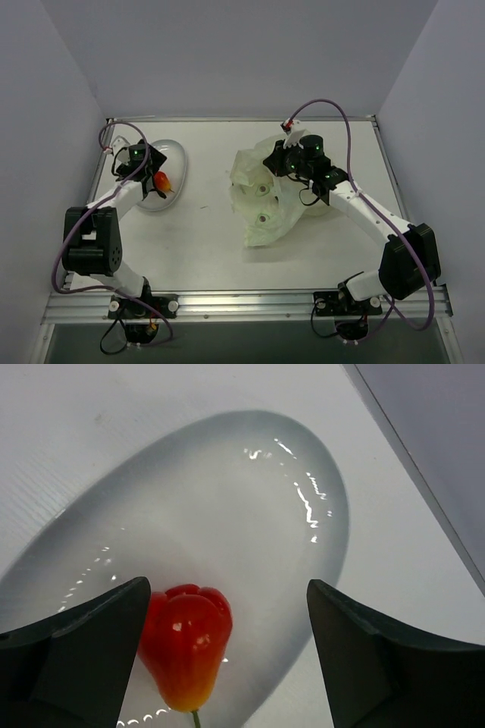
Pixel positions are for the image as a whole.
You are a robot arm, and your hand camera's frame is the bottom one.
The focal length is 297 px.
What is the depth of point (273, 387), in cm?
28.1
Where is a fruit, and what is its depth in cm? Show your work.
Location: (183, 645)
Edges: (167, 705), (198, 587)
Span in the image = √((198 - 167)² + (705 - 587)²) = 122 px
True span ≈ 7.2 cm
Distance from the camera = focal length · true span / span in the image = 297 · 7.2 / 122 = 17.5 cm
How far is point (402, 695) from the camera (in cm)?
6.6
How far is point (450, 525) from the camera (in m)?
0.413
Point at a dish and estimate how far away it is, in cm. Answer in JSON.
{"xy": [228, 500], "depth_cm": 24.0}
